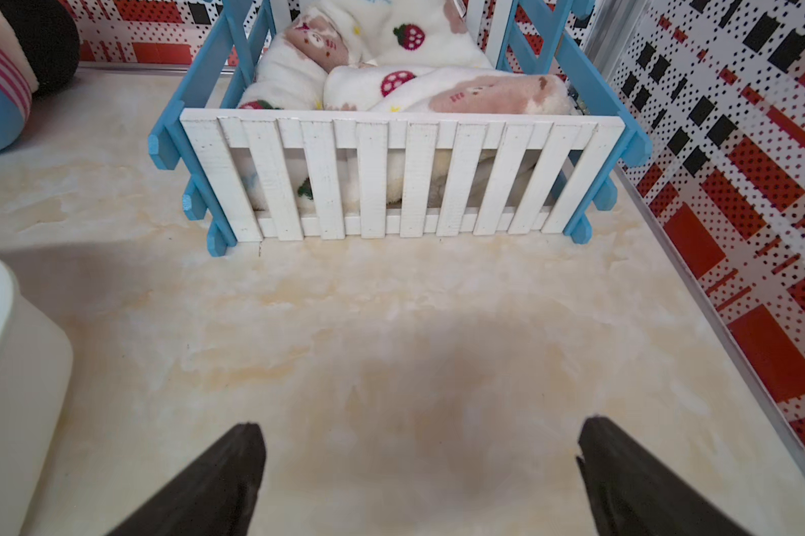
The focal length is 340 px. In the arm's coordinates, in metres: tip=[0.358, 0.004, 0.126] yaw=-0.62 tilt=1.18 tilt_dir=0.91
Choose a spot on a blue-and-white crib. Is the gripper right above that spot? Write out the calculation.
Blue-and-white crib: pixel (402, 175)
Where the gripper would land: (394, 509)
Error right in the picture ≈ -0.005 m (measured in the arm's xy plane; from this camera angle, the point appears right of the landing spot)
Error up in the picture ≈ 0.182 m
Picture right, in the arm's axes = (cos(yaw), sin(yaw)) = (cos(-0.62), sin(-0.62)) = (0.814, -0.581)
Picture up, in the arm's axes = (-sin(yaw), cos(yaw)) = (0.581, 0.814)
Move = error right * picture right + error up * picture up = -0.005 * (0.814, -0.581) + 0.182 * (0.581, 0.814) = (0.102, 0.151) m
Goal = tip + move = (0.358, 0.004) + (0.102, 0.151) = (0.460, 0.155) m
Length of the move = sqrt(0.102^2 + 0.151^2) = 0.182 m
Lined up (within 0.02 m)? 0.182 >= 0.02, so no
